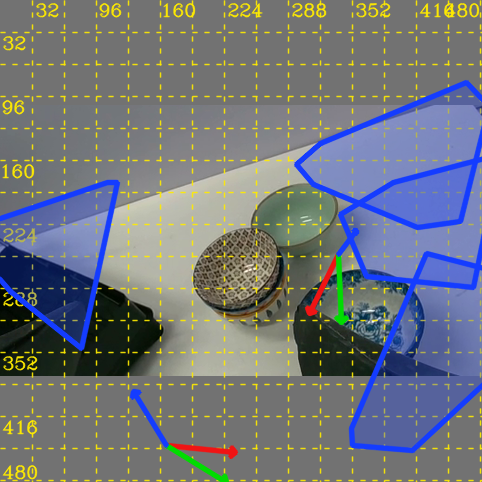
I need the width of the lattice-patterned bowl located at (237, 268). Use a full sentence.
The lattice-patterned bowl located at (237, 268) is approximately 115 millimetres in width.
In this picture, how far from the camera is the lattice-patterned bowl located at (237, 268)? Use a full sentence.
The camera is separated from the lattice-patterned bowl located at (237, 268) by 472 millimetres.
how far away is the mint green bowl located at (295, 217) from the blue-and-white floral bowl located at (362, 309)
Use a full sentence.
Taking depth into account, the blue-and-white floral bowl located at (362, 309) and the mint green bowl located at (295, 217) are 186 millimetres apart.
